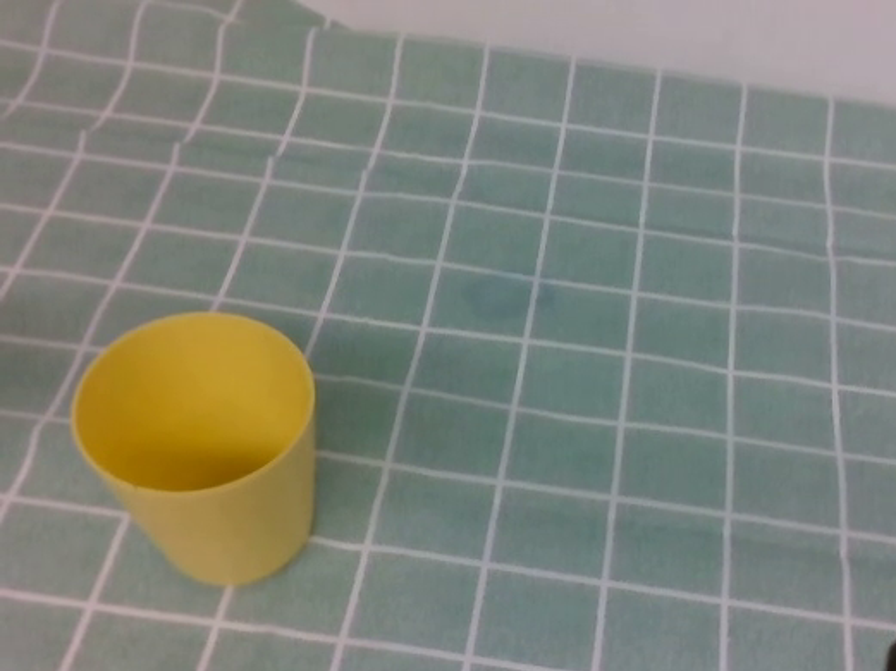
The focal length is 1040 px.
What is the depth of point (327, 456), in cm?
43.6
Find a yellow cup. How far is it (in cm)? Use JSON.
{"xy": [193, 412], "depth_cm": 39.1}
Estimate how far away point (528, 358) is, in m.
0.476
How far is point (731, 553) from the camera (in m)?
0.426
